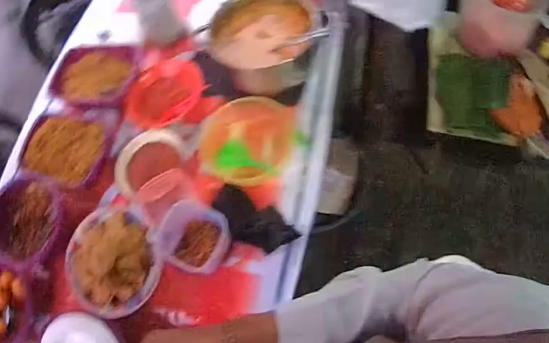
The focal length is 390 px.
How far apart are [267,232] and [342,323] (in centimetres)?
40.1

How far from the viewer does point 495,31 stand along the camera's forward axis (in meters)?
1.02

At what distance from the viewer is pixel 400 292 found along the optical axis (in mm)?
365

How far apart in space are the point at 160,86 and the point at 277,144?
0.31m

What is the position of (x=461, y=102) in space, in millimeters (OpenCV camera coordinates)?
(567, -199, 1071)

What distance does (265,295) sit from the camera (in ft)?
2.41

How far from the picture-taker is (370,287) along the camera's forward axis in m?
0.38

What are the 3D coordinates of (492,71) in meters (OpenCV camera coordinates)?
(0.669, -0.292, 1.030)

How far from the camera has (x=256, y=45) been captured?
85.8 centimetres

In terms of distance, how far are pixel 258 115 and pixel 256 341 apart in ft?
2.01

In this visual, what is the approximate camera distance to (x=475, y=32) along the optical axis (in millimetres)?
1046

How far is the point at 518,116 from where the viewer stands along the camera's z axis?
3.219 feet

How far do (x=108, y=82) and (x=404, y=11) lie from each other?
0.74 metres

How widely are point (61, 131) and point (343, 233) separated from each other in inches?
41.94

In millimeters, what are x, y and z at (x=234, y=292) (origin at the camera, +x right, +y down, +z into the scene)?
(-77, 237, 732)

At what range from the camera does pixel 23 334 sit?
0.71m

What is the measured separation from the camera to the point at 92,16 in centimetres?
109.6
